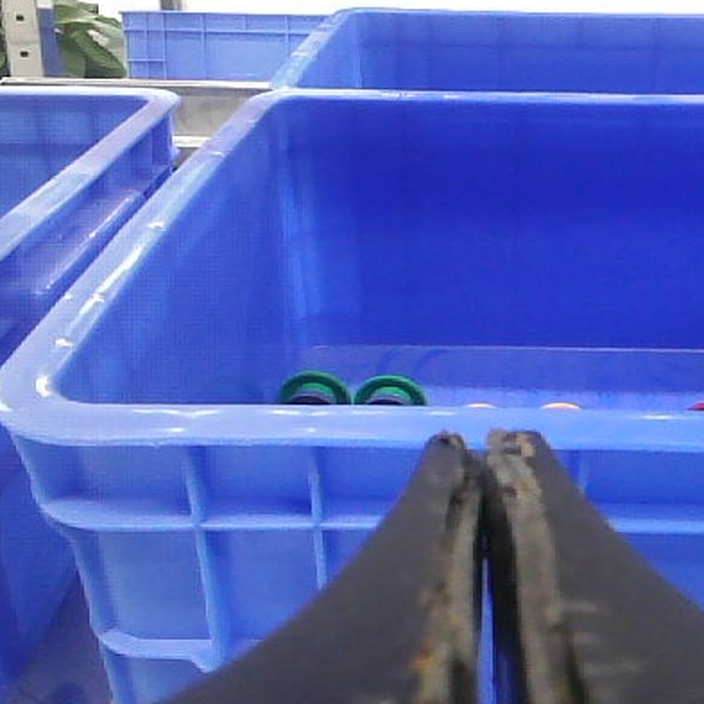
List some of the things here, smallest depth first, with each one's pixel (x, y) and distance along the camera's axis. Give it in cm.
1. green round object: [305, 387], 44.8 cm
2. green round object: [391, 389], 44.8 cm
3. blue plastic bin: [160, 43], 145.9 cm

